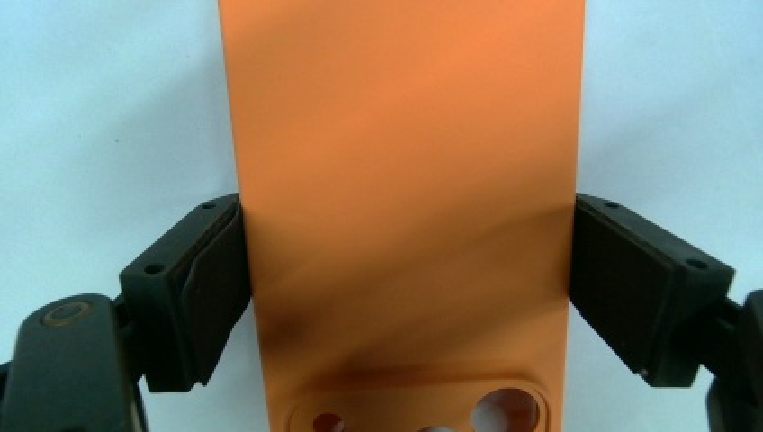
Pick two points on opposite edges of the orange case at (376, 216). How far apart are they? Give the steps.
True size ≈ 6.8 cm
Opposite edges: (245, 216), (571, 216)
Size in the image = 571 - 245 = 326 px
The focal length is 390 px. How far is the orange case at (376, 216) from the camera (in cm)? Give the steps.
Depth = focal length × true size / size in the image = 390 × 6.8 / 326 = 8.1 cm
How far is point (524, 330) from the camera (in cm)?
8.7
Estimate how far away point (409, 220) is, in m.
0.081
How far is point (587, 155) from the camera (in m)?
0.099
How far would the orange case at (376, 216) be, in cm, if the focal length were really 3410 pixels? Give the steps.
Depth = focal length × true size / size in the image = 3410 × 6.8 / 326 = 71.1 cm
